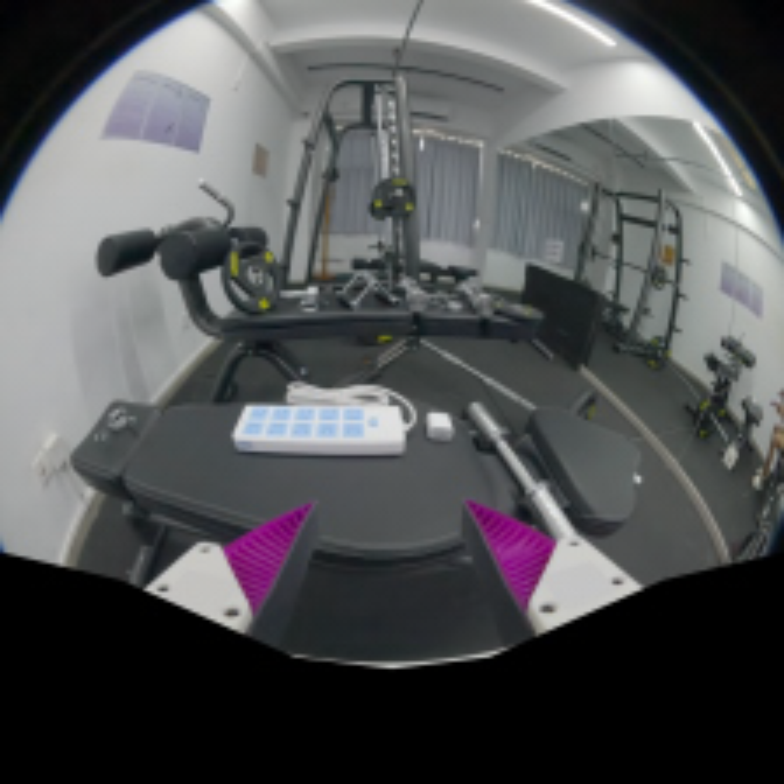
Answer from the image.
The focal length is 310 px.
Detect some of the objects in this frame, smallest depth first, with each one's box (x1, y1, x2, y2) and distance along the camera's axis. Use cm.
silver metal bar: [466, 402, 578, 539]; 42.9 cm
white power strip: [231, 406, 406, 455]; 49.1 cm
white power adapter: [427, 413, 455, 441]; 54.5 cm
black weight bench: [98, 228, 539, 402]; 60.5 cm
silver metal bar: [396, 74, 420, 280]; 206.0 cm
grey curtain: [329, 133, 480, 245]; 369.1 cm
grey curtain: [494, 154, 588, 270]; 404.8 cm

